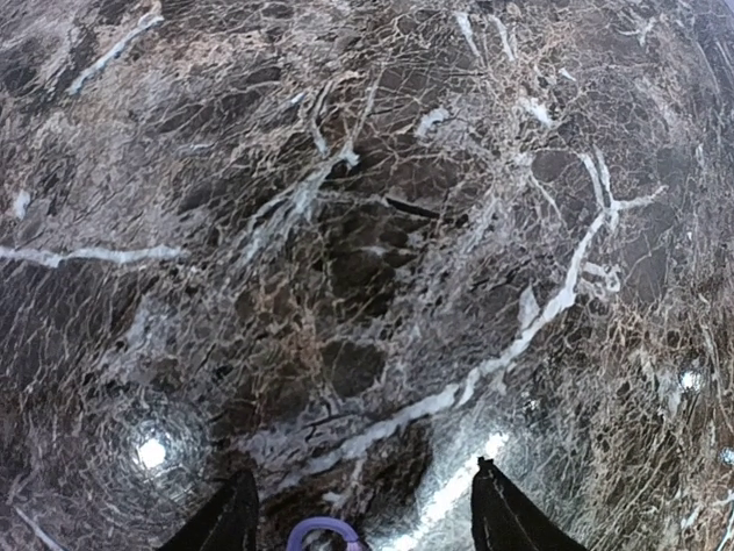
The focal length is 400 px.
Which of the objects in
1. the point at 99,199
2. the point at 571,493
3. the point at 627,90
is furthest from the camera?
the point at 627,90

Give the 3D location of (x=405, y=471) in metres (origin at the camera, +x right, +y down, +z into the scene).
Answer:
(0.012, 0.058, 0.108)

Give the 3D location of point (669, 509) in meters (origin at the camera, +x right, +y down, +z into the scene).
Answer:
(0.146, 0.112, 0.130)

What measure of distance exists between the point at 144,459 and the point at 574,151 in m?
0.18

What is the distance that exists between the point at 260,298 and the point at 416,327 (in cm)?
4.4

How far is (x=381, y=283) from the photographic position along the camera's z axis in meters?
0.11

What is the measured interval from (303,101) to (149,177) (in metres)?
0.05

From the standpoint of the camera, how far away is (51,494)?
0.08 metres

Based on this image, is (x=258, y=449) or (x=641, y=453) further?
(x=641, y=453)

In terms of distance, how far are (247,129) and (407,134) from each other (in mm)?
49

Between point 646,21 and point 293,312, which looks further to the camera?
point 646,21

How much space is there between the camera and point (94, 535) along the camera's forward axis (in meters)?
0.08

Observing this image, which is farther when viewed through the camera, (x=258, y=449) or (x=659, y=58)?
(x=659, y=58)

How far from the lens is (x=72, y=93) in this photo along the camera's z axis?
3.86 inches

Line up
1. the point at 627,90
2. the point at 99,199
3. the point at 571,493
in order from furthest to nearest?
1. the point at 627,90
2. the point at 571,493
3. the point at 99,199

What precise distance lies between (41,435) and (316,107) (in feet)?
0.44

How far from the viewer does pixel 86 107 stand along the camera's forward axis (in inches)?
3.89

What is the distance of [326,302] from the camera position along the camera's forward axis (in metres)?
0.11

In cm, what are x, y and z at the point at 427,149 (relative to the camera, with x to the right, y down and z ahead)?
(1.9, -4.0, 12.1)

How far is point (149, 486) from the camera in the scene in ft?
0.30

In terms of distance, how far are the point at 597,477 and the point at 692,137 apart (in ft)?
0.59

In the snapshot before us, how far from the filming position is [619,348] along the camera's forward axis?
12.9 cm

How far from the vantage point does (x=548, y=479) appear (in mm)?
117
